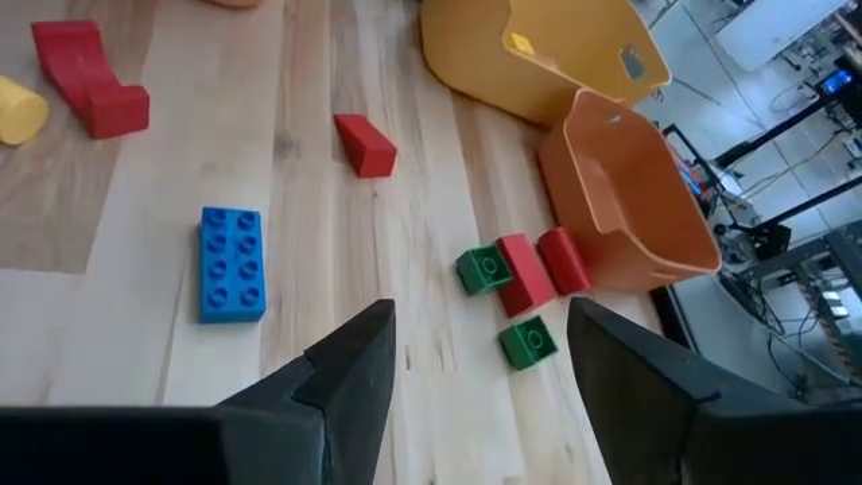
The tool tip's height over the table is 17.4 centimeters.
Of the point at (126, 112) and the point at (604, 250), the point at (126, 112) is lower.
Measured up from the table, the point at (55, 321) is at 0.0 centimeters.
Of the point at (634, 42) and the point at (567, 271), the point at (634, 42) is higher.
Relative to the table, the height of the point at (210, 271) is 2.2 centimeters.
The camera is 25.7 centimeters above the table.
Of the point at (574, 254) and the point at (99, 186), the point at (574, 254) is higher.
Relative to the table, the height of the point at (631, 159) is 4.2 centimeters.
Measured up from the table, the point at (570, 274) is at 2.0 centimeters.
